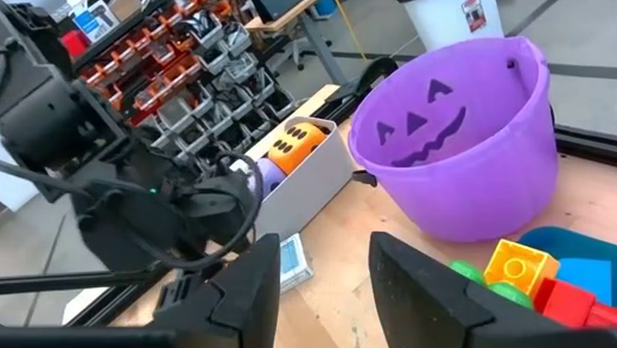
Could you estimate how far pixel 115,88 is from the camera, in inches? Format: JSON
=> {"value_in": 80.8}
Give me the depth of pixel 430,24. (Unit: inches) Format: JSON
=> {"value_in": 79.6}
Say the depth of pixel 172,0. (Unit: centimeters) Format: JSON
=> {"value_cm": 201.3}
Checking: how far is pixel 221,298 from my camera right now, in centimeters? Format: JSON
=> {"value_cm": 6.5}
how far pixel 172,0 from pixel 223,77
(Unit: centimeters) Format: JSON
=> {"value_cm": 48.4}
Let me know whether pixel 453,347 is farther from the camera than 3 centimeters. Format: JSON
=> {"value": true}
